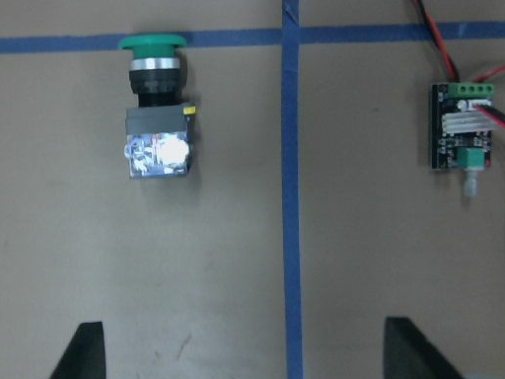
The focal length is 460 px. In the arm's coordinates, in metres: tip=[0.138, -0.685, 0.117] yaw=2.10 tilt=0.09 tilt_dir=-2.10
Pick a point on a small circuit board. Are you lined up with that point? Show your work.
Small circuit board: pixel (462, 129)
Where the gripper would land: (236, 251)
Gap right in the image ≈ 0.130 m
Gap up in the image ≈ 0.071 m
Image right, in the arm's axes = (cos(yaw), sin(yaw)) = (cos(2.10), sin(2.10)) = (-0.505, 0.863)
Image up, in the arm's axes = (-sin(yaw), cos(yaw)) = (-0.863, -0.505)
Move = gap right × image right + gap up × image up = 0.130 × (-0.505, 0.863) + 0.071 × (-0.863, -0.505) = (-0.127, 0.076) m
Goal = tip + move = (0.138, -0.685) + (-0.127, 0.076) = (0.011, -0.609) m
Distance to move = √((-0.127)² + 0.076²) = 0.148 m
Lined up (within 0.02 m)? 0.148 ≥ 0.02, so no
